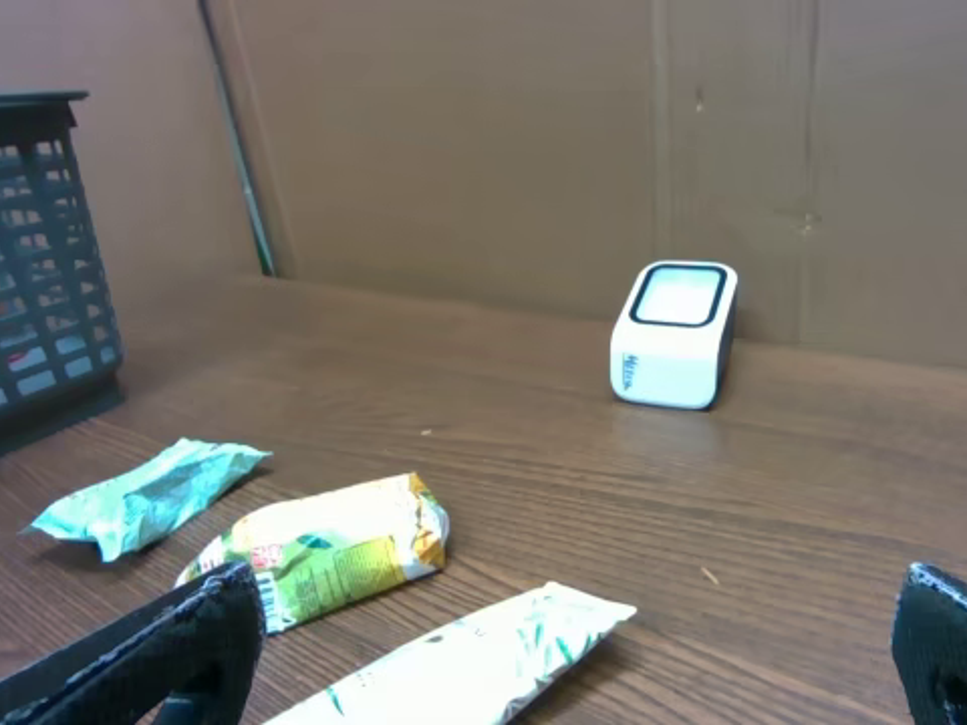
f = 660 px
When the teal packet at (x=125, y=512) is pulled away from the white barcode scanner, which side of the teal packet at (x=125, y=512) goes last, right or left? Right
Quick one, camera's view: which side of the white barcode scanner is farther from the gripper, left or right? Right
